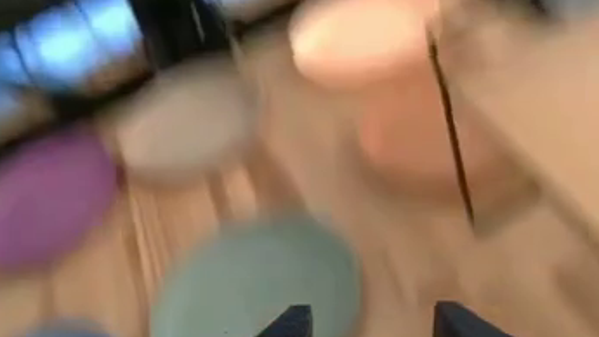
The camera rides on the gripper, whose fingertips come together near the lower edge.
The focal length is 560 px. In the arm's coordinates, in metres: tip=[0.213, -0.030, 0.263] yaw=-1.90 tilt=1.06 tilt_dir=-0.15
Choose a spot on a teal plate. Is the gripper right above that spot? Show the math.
Teal plate: pixel (273, 264)
Where the gripper would land: below the image
Error right in the image: about -0.151 m
Error up in the image: about 0.240 m
Image right, in the arm's axes = (cos(yaw), sin(yaw)) = (cos(-1.90), sin(-1.90)) = (-0.323, -0.946)
Image up, in the arm's axes = (-sin(yaw), cos(yaw)) = (0.946, -0.323)
Move = error right * image right + error up * image up = -0.151 * (-0.323, -0.946) + 0.240 * (0.946, -0.323) = (0.276, 0.065) m
New position = tip + move = (0.213, -0.030) + (0.276, 0.065) = (0.489, 0.035) m
Distance to move = sqrt(0.276^2 + 0.065^2) = 0.284 m
Lined up (within 0.02 m)? 0.284 >= 0.02, so no
